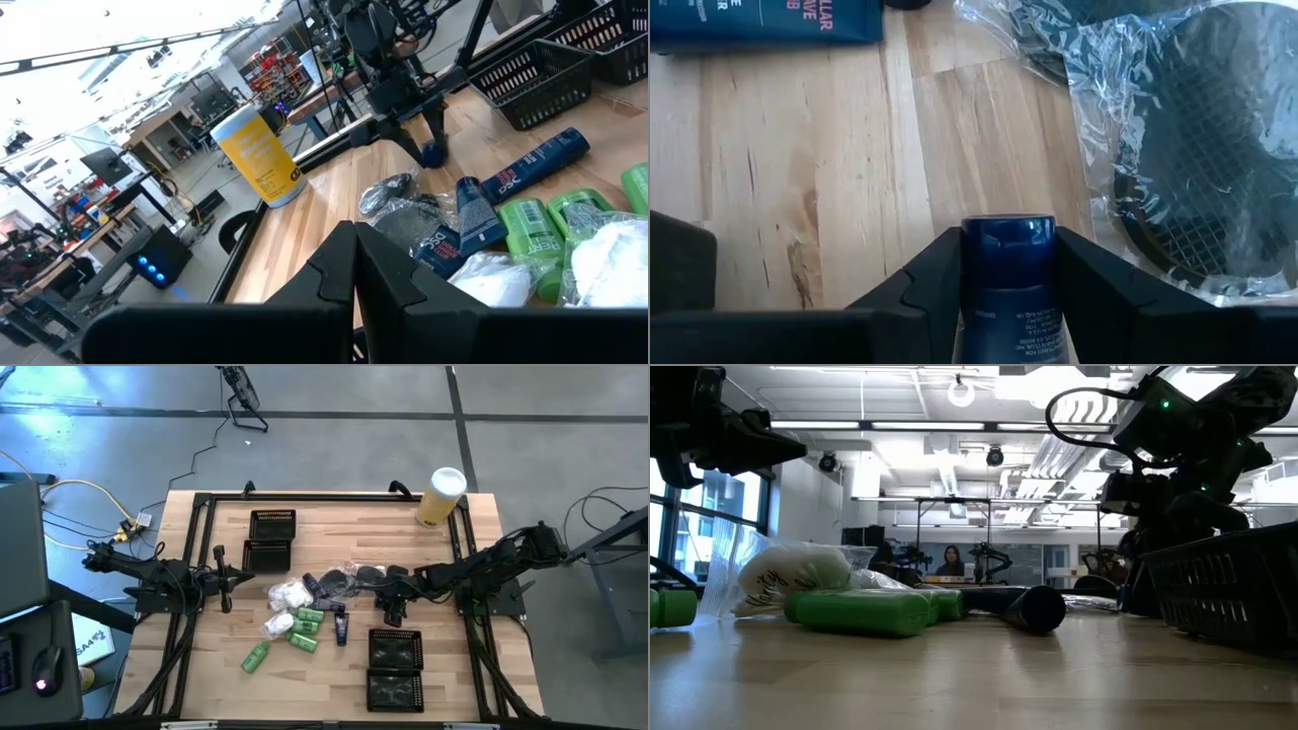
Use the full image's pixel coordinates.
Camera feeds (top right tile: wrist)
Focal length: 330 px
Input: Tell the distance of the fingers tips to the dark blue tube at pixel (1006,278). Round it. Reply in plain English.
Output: 1 in away.
